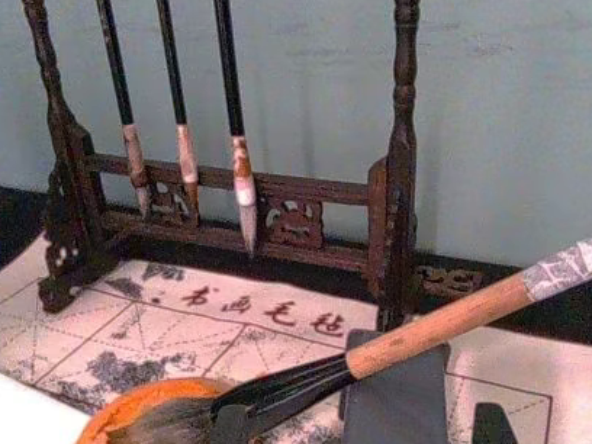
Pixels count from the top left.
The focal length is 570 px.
Please tell me the depth of the point at x=512, y=71 as seen from the camera. Report lengths in centimeters.

Around 39.3 cm.

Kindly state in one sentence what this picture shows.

The picture shows calligraphy brushes hanging from a dark carved wooden stand, with a larger brush in the foreground above a stained, grid-marked mat.

depth check: the point at x=510, y=274 vs the point at x=286, y=200, which is farther

The point at x=510, y=274.

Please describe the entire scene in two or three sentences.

A dark carved wooden stand holds three hanging calligraphy brushes in front of a plain pale wall. Below it lies a light mat with printed grid lines, Chinese characters and dark ink-like stains. In the foreground, a larger brush with a wooden section extends diagonally, its dark bristles over a round orange object.

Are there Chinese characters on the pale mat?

Yes, Chinese characters are visible on the mat.

Give me the depth of the point at x=392, y=286. Report lengths in centimeters.

Around 34.8 cm.

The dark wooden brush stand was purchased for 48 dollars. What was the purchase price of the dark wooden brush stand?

48 dollars

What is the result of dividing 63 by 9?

The result of dividing 63 by 9 is 7.

camera distance: the point at x=385, y=243 less than the brush @ x=434, y=325? True or false?

False.

